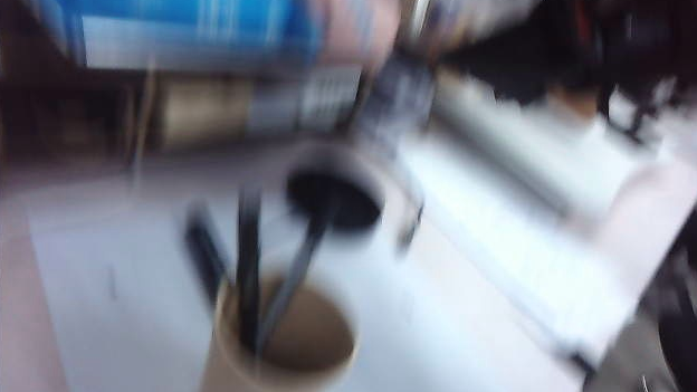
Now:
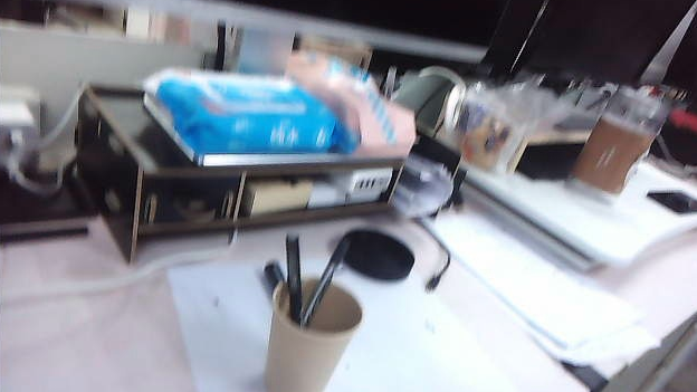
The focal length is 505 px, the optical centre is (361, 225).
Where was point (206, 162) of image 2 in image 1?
[91, 58]
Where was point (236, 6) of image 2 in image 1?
out of view
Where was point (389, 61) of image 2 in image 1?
out of view
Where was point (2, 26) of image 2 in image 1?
out of view
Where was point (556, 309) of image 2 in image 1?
[536, 272]
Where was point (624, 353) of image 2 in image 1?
[608, 324]
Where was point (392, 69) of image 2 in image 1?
out of view
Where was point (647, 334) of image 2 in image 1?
[623, 298]
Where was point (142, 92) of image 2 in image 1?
out of view
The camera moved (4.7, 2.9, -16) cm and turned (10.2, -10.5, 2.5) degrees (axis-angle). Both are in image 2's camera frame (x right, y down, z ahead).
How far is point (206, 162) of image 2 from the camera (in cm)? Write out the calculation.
Same point in image 1: (91, 58)
Lens distortion: small
Corrected for the turn = (91, 58) rotated by (-10.2, 10.5, -2.5) degrees = (204, 170)
Disparity in y = 170 - 162 = 8 px, too small to triangulate
Estimated depth ≈ 51.0 cm
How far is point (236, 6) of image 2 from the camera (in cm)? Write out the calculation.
Same point in image 1: out of view, so can't triangulate
Estimated depth ≈ 49.5 cm
